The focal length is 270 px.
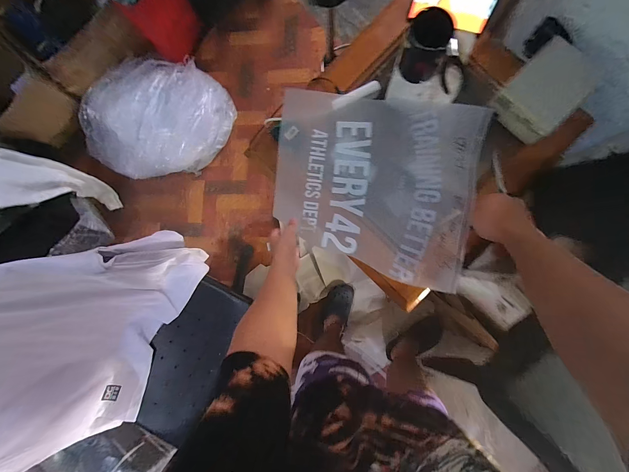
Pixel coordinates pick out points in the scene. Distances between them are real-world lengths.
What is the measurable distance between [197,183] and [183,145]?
0.761 feet

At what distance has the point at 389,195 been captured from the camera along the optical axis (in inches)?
25.94

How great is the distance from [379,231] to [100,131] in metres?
1.448

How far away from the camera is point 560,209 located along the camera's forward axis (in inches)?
22.91

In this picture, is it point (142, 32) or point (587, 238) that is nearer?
point (587, 238)

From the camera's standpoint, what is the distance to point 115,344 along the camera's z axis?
74.6cm

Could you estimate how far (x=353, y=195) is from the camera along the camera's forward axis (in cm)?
67.5

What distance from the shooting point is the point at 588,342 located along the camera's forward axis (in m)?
0.272

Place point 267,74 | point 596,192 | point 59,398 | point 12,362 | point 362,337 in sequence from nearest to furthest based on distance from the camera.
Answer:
point 596,192
point 12,362
point 59,398
point 362,337
point 267,74

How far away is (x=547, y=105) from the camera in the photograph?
567 millimetres

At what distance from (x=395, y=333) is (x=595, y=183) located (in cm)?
89.1

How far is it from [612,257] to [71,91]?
200.7 centimetres

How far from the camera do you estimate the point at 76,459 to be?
98.8cm

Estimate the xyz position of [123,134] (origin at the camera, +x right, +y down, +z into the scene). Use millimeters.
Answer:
(-906, -480, 1277)

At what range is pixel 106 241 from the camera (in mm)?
1262

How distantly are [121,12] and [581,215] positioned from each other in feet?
5.744

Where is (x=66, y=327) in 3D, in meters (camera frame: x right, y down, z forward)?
(-0.595, 0.220, 0.649)

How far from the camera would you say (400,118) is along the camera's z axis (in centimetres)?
62.5

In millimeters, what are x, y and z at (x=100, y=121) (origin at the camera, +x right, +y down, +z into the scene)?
(-1033, -552, 1300)

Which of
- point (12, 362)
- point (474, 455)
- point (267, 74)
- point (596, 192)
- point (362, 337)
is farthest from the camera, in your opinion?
point (267, 74)

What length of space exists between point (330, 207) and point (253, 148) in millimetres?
256

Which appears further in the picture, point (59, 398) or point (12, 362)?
point (59, 398)

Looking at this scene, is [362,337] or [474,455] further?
[362,337]
